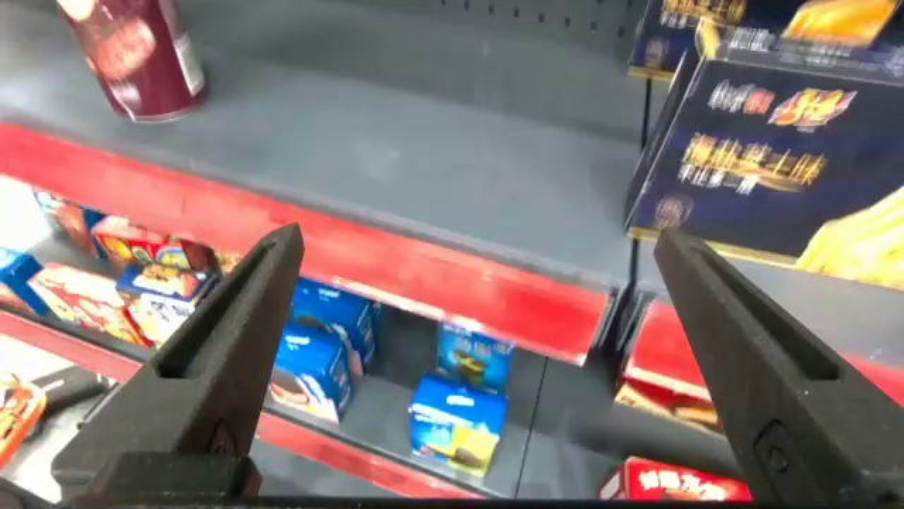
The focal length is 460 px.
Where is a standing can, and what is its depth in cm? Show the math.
Location: (141, 57)
Endpoints: (91, 69), (186, 32)
Apparent size = sqrt((186 - 91)**2 + (69 - 32)**2) = 102 px
True size ~ 6.2 cm
Depth = focal length * true size / apparent size = 460 * 6.2 / 102 = 28.0 cm
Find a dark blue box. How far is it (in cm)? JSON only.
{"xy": [764, 156], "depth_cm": 21.1}
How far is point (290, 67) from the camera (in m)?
0.37
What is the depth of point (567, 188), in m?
0.28
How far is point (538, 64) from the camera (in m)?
0.39
